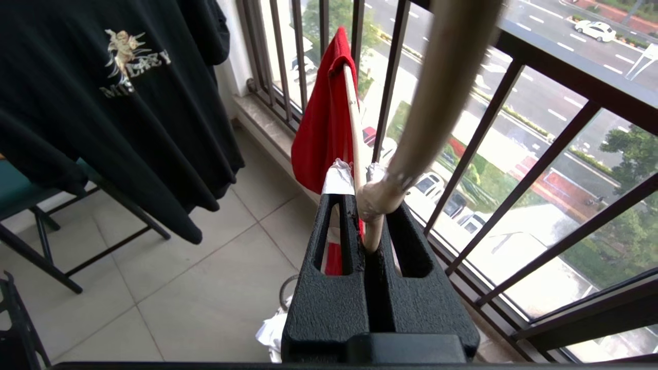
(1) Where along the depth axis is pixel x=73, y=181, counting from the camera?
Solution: About 22.9 inches from the camera.
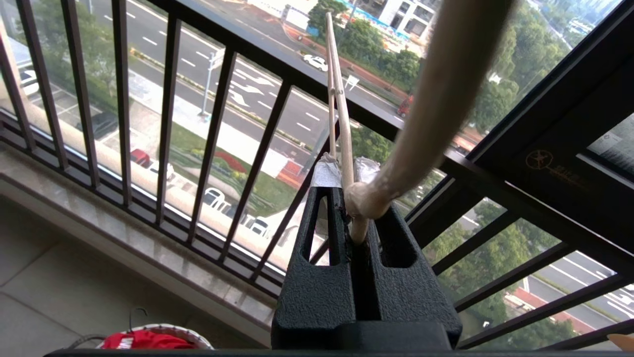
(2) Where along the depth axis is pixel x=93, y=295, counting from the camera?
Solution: About 47.6 inches from the camera.
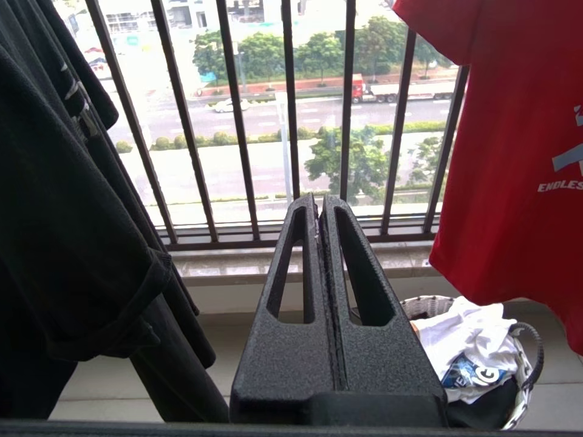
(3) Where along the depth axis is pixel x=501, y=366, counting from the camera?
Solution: About 32.4 inches from the camera.
